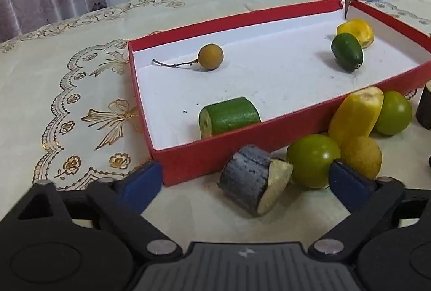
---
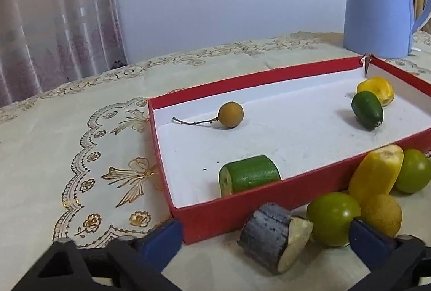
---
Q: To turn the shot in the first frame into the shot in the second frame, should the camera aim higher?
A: yes
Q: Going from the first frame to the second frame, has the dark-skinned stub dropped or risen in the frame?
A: dropped
